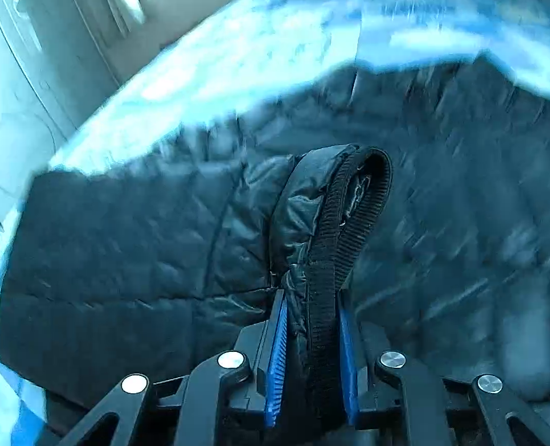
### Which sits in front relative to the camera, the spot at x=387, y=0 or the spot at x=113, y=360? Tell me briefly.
Should be the spot at x=113, y=360.

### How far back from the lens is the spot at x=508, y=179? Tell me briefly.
It's roughly 16.4 centimeters from the lens.

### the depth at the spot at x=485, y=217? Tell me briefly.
The depth is 15.6 centimeters.

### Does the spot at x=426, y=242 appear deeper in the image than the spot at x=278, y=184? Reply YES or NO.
NO

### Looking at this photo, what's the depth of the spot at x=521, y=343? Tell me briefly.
I'd say 10.6 centimeters.

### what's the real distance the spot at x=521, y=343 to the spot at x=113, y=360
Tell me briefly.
I'd say 22.3 centimeters.

